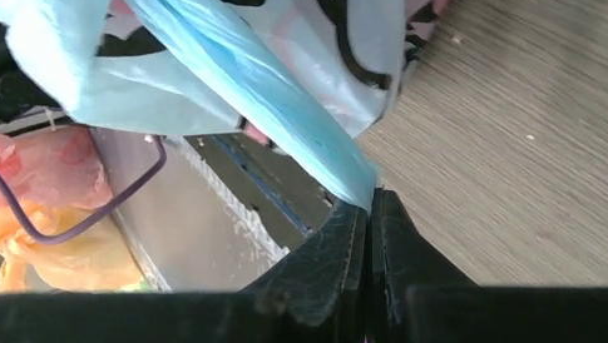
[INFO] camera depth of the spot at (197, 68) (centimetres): 14.3
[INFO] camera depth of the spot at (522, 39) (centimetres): 18.8
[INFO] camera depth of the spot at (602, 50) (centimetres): 16.4
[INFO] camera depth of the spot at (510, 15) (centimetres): 18.8
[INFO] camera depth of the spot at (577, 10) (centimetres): 16.6
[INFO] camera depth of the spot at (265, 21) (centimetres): 16.4
